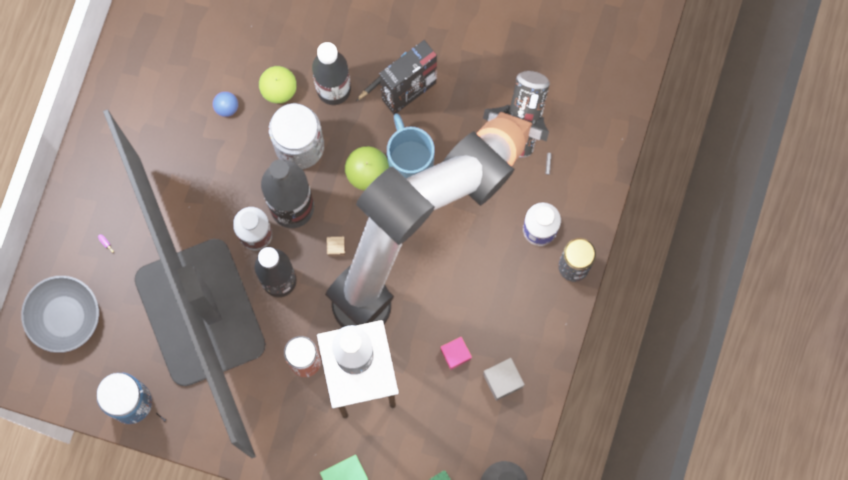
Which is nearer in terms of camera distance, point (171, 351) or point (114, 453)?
point (171, 351)

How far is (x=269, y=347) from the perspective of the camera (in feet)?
10.536

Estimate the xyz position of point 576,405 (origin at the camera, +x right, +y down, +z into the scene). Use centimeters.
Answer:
(33.2, 36.1, 413.0)

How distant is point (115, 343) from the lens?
126.48 inches

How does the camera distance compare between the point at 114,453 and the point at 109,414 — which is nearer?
the point at 109,414

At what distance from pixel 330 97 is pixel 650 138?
1.204m

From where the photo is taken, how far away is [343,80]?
124.52 inches

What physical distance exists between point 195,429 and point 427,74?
713 millimetres

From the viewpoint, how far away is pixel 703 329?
2.955m

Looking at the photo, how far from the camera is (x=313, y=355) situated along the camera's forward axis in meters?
3.074

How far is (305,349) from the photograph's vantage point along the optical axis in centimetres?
307.6

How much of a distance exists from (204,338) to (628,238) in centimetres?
145.8

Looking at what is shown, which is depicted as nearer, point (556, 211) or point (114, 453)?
point (556, 211)

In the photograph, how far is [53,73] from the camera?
315.4cm

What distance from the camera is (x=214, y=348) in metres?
3.201

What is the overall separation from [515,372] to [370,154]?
44.1 centimetres

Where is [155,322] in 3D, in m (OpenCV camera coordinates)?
(-0.455, 0.140, 3.209)

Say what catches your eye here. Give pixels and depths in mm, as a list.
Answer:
- bowl (59, 314): 3217 mm
- bottle (331, 75): 3129 mm
